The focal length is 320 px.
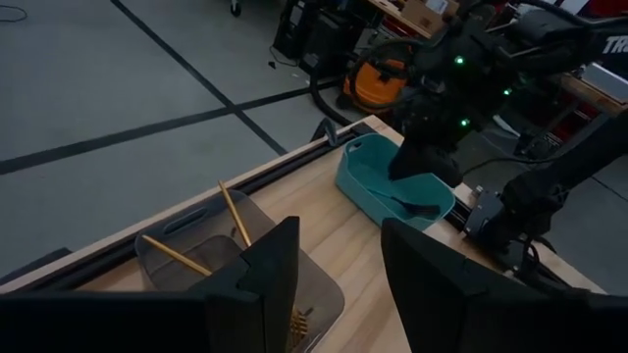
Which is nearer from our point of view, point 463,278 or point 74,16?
point 463,278

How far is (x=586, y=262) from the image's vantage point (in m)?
2.284

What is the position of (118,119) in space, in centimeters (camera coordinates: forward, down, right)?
(160.6, -30.7, -100.9)

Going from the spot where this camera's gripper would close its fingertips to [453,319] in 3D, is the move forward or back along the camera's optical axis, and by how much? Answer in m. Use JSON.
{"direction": "back", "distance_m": 0.047}

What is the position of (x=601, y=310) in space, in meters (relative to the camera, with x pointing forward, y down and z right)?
(0.035, 0.015, 0.032)

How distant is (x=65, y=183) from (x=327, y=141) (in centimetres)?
118.1

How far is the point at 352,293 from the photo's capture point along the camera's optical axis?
0.446 m

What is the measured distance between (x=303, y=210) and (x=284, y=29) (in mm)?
2676

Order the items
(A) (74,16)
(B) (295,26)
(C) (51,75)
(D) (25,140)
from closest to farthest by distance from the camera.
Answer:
1. (D) (25,140)
2. (C) (51,75)
3. (A) (74,16)
4. (B) (295,26)

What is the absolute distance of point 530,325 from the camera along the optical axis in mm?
44

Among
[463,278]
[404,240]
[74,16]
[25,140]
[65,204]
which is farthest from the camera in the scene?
[74,16]

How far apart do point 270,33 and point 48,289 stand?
3.194 m

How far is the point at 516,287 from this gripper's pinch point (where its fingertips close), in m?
0.056

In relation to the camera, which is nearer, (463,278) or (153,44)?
(463,278)

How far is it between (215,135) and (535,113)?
2839 millimetres

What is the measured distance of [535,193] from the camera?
540mm

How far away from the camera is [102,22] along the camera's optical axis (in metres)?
2.169

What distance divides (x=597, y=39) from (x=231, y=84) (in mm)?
2157

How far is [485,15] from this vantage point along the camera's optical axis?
14.46 inches

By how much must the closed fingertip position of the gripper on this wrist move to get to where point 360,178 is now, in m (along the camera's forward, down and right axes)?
(0.519, -0.020, 0.078)

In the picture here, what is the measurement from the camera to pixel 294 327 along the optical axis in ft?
1.167

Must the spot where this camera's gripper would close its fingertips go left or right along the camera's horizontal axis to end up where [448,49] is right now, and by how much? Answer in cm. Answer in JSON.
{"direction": "right", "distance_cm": 14.2}

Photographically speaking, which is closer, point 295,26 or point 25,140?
point 25,140

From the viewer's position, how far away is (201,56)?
235.1cm

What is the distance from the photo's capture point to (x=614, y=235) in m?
2.738

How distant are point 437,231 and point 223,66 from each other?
2198 millimetres

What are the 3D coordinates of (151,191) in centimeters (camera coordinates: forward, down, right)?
(137.7, 5.4, -71.6)
